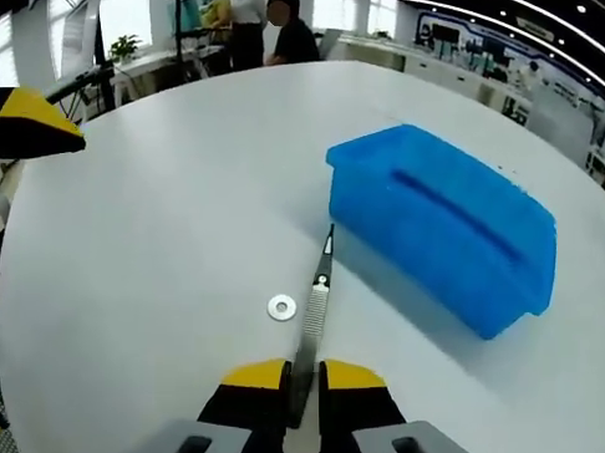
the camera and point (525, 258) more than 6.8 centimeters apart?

Yes.

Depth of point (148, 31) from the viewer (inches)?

102.6

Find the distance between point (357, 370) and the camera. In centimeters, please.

8.7

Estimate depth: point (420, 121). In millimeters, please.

397

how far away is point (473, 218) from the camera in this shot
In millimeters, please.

202

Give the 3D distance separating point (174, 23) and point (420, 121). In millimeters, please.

1683

